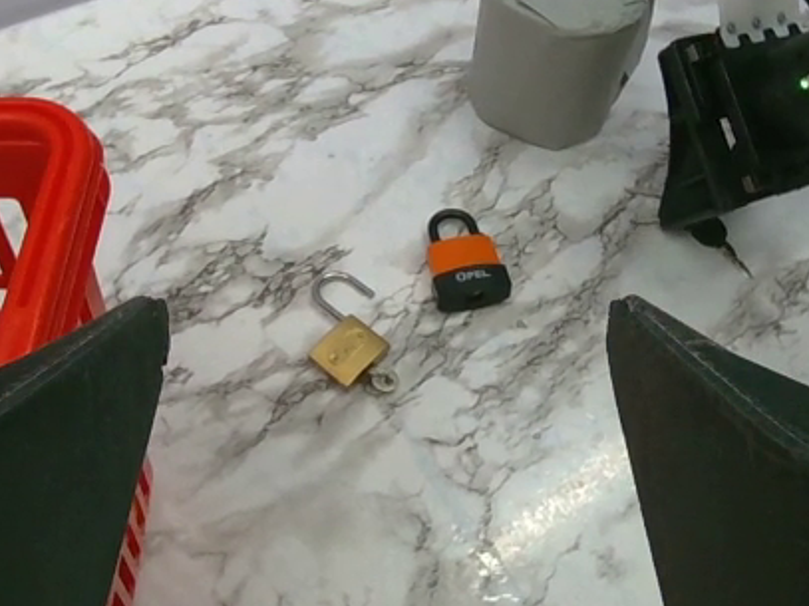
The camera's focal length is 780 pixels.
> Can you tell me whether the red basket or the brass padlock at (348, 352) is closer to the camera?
the red basket
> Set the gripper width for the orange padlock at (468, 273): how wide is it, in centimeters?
4.0 cm
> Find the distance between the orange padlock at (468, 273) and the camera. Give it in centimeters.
46.4 cm
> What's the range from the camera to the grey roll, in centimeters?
47.5 cm
